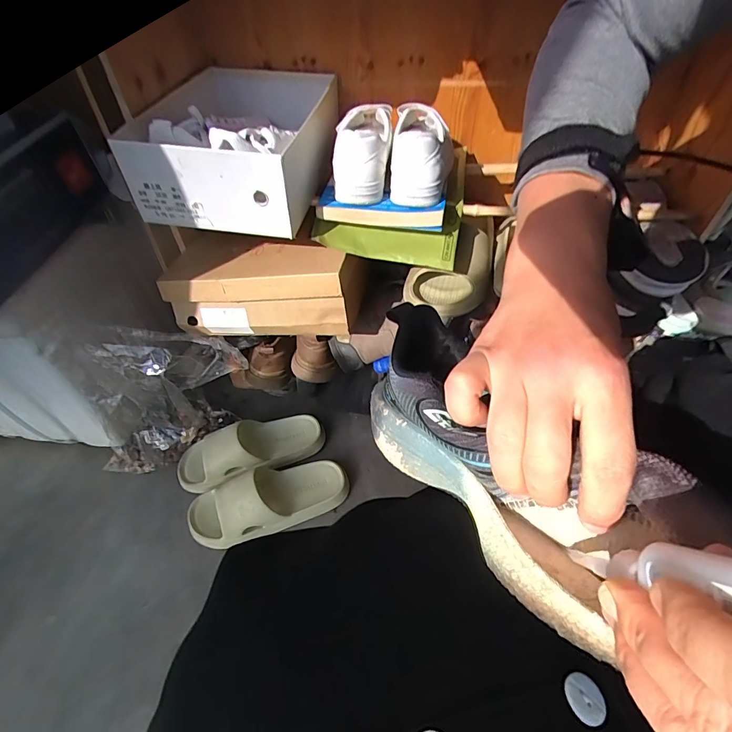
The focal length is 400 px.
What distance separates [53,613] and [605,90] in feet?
2.730

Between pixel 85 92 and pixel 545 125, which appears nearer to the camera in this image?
pixel 545 125

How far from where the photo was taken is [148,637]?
53.8cm

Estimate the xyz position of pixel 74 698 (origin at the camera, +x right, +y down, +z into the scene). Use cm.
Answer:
(-35.8, 40.8, 49.5)

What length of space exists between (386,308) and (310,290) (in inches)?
6.67

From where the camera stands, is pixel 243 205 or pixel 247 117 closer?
pixel 243 205

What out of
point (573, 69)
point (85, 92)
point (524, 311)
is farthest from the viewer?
point (85, 92)

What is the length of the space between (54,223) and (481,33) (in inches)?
24.51

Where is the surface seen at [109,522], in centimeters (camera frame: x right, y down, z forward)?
(-40.8, 24.9, 64.2)

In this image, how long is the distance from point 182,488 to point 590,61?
735 mm

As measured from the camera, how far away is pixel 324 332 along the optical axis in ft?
1.885

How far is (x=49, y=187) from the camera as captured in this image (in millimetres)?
503

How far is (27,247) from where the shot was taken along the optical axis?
49.6cm

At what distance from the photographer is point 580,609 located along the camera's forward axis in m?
0.169

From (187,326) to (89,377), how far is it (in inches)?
6.08

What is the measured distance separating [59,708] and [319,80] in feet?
2.914

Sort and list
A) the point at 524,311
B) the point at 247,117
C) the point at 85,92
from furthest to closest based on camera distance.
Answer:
the point at 247,117
the point at 85,92
the point at 524,311

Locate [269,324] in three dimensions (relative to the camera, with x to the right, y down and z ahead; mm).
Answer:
(-136, -59, 567)

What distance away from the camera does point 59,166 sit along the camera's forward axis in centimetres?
50.0

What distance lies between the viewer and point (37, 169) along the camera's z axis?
1.559 feet

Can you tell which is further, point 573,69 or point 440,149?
point 440,149

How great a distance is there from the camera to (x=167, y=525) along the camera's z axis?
64.2 cm

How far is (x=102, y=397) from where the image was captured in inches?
23.74
